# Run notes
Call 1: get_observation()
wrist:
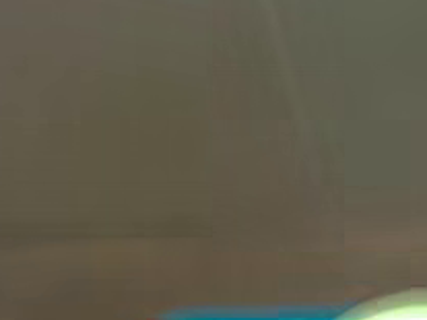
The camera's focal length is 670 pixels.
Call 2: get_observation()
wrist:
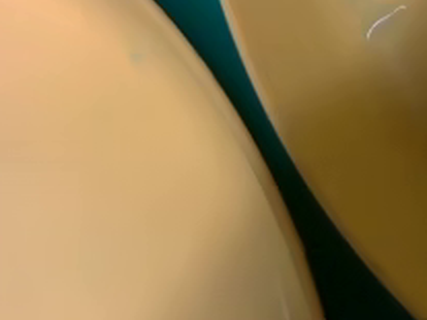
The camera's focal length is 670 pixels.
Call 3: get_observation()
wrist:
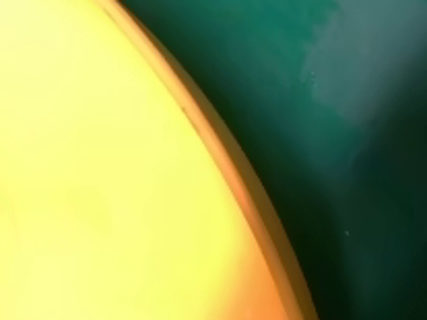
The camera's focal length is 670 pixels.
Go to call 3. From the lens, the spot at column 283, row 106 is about 0.10 m away.
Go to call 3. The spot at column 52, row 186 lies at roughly 0.12 m from the camera.
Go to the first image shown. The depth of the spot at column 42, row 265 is 0.90 m.
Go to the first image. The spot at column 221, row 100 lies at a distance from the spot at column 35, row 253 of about 0.38 m.
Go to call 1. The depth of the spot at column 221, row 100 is 0.75 m.
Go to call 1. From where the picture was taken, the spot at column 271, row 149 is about 0.74 m away.
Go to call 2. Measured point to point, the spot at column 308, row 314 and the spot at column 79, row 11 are 0.06 m apart.
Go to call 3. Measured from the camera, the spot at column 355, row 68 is 0.09 m away.
